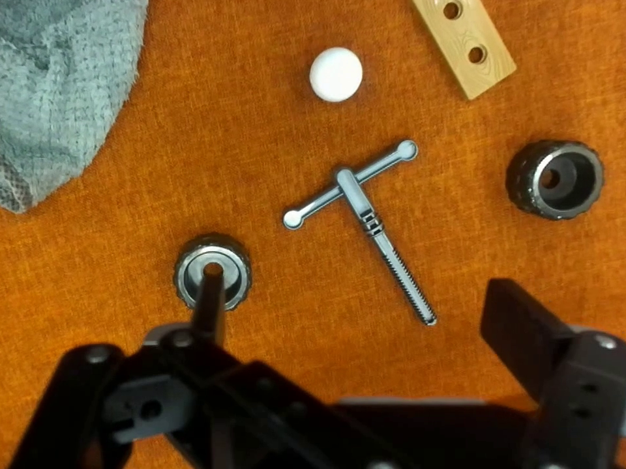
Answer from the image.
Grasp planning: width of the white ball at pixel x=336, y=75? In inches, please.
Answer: The true width of the white ball at pixel x=336, y=75 is 1.4 inches.
